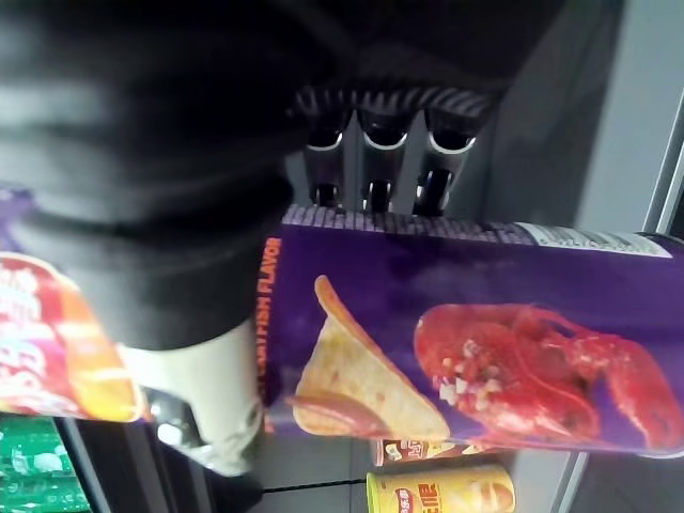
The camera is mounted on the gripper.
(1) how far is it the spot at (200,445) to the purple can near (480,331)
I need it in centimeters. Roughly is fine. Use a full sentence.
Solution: The vector from the spot at (200,445) to the purple can near (480,331) has a length of 8 cm.
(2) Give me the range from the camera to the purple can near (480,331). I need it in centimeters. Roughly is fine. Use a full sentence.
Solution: Along the camera's viewing axis, the purple can near (480,331) is 9 cm out.
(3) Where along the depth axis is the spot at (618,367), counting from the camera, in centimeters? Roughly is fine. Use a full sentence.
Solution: The spot at (618,367) has a depth from the camera of 9 cm.
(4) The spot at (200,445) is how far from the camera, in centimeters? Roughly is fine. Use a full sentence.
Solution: The spot at (200,445) has a depth from the camera of 8 cm.
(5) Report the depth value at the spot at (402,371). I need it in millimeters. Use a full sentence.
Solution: The spot at (402,371) has a depth from the camera of 89 mm.
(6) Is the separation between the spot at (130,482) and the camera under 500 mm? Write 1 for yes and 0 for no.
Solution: 1
